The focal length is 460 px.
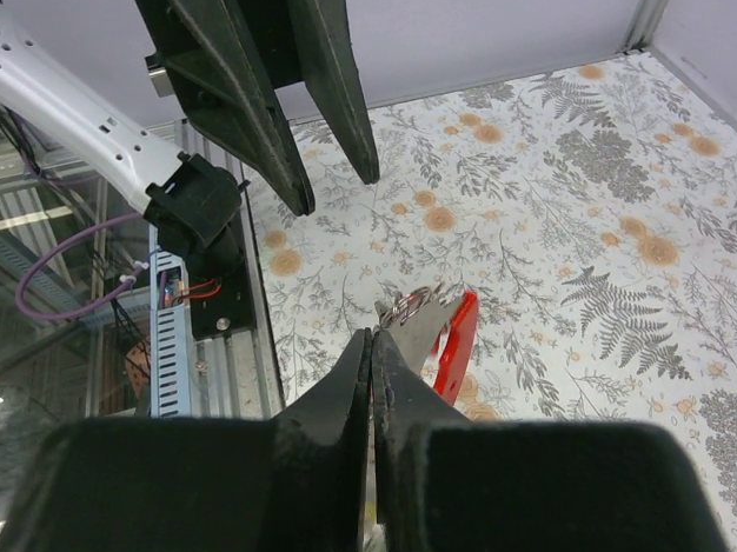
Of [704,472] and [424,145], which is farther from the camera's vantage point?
[424,145]

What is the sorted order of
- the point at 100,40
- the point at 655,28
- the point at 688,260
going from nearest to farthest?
the point at 688,260 < the point at 100,40 < the point at 655,28

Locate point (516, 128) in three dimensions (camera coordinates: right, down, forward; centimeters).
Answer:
(21.9, -21.8, 67.8)

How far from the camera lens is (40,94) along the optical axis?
0.386m

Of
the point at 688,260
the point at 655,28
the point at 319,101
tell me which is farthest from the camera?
the point at 655,28

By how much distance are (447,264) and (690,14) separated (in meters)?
0.603

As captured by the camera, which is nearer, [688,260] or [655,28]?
[688,260]

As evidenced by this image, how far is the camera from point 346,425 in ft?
0.241

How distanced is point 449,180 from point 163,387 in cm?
43.2

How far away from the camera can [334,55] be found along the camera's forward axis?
14.0 cm

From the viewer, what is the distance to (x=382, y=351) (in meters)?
0.120

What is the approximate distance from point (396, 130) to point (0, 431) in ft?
2.012

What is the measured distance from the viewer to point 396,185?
0.627m

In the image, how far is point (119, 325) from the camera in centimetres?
56.2

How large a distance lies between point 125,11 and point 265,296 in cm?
41.8

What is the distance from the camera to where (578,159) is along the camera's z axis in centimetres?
63.7

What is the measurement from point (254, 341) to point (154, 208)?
17.2cm

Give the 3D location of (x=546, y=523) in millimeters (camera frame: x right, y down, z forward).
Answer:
(12, 16, 29)

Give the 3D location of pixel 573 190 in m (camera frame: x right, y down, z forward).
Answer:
(0.273, -0.114, 0.607)

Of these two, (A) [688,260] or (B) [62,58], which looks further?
(B) [62,58]

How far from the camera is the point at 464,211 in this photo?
59.5 centimetres

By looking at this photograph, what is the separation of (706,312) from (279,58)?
53.1cm

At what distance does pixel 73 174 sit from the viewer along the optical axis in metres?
0.694
